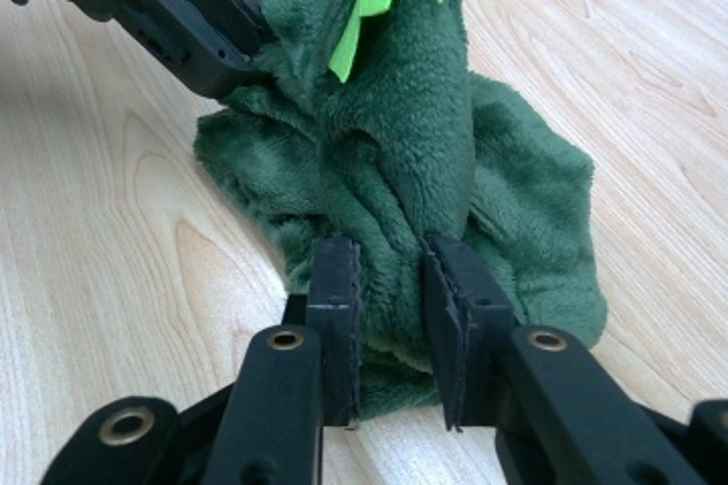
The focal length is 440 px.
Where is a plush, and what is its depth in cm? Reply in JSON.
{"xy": [379, 148], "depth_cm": 11.0}
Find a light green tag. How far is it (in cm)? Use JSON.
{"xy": [350, 37], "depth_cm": 10.4}
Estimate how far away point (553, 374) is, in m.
0.061
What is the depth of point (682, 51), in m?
0.271
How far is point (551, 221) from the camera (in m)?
0.144
